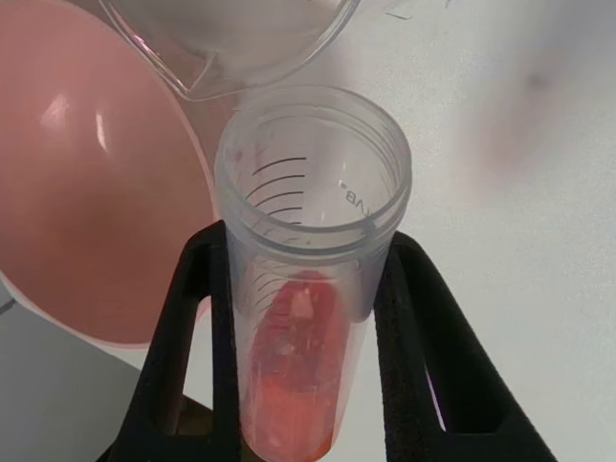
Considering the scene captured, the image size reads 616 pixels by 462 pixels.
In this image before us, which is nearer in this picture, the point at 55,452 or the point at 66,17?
the point at 66,17

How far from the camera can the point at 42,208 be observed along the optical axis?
0.30 meters

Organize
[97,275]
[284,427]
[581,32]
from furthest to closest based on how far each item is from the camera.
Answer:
[97,275]
[581,32]
[284,427]

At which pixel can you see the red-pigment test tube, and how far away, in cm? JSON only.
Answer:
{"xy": [306, 309], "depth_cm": 11.1}

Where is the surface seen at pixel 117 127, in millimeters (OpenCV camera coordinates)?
(-94, -50, 297)

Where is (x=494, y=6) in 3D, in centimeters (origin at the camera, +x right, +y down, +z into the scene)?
(6.3, -7.7, 22.3)

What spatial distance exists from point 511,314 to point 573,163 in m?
0.07

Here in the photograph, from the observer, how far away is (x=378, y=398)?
32.1cm

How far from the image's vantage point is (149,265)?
300mm

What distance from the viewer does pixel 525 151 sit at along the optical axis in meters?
0.24

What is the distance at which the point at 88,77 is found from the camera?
0.28m

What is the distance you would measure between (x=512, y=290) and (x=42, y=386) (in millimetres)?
436

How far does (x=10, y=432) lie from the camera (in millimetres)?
510

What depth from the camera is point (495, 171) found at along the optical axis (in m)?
0.25

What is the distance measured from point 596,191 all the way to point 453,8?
8.4 centimetres

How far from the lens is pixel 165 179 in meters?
0.30

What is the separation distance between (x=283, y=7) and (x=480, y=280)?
0.14 meters

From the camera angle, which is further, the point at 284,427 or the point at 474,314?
the point at 474,314
